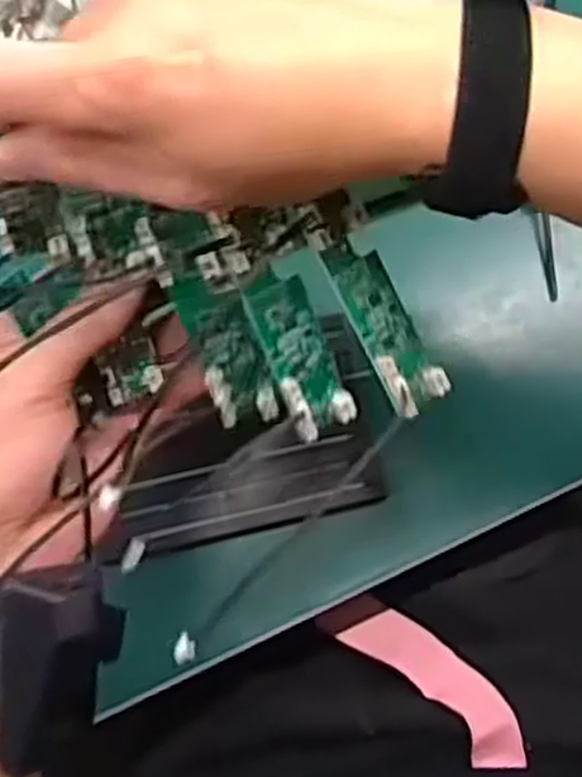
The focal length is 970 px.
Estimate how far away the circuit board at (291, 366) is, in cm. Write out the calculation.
Opposite edges: (263, 274), (330, 425)
Real span ≈ 6.0 cm
Apparent span = √((330 - 263)² + (425 - 274)²) = 165 px
Distance = focal length × real span / apparent span = 970 × 6.0 / 165 = 35.3 cm
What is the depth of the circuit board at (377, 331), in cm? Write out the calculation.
Opposite edges: (334, 246), (419, 413)
Real span ≈ 6.8 cm
Apparent span = √((419 - 334)² + (413 - 246)²) = 187 px
Distance = focal length × real span / apparent span = 970 × 6.8 / 187 = 35.3 cm
